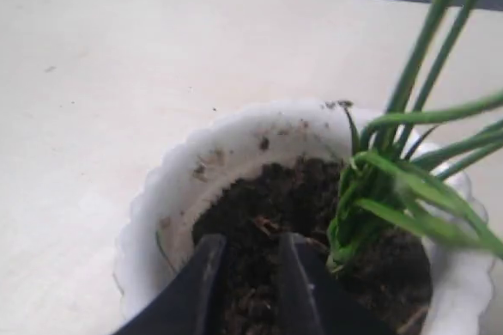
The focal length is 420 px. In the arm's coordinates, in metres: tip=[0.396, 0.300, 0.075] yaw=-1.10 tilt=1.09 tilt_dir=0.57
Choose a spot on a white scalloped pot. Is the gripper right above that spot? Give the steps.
White scalloped pot: pixel (223, 152)
Spot straight below the gripper: (275, 329)
Gap right in the image ~ -0.018 m
Gap up in the image ~ 0.065 m
Image right, in the arm's axes = (cos(yaw), sin(yaw)) = (cos(-1.10), sin(-1.10)) = (0.454, -0.891)
Image up, in the arm's axes = (-sin(yaw), cos(yaw)) = (0.891, 0.454)
Move = gap right * image right + gap up * image up = -0.018 * (0.454, -0.891) + 0.065 * (0.891, 0.454) = (0.050, 0.046) m
Goal = tip + move = (0.396, 0.300) + (0.050, 0.046) = (0.446, 0.346) m
Distance to move = sqrt(0.050**2 + 0.046**2) = 0.068 m
Lined up (within 0.02 m)? 0.068 >= 0.02, so no
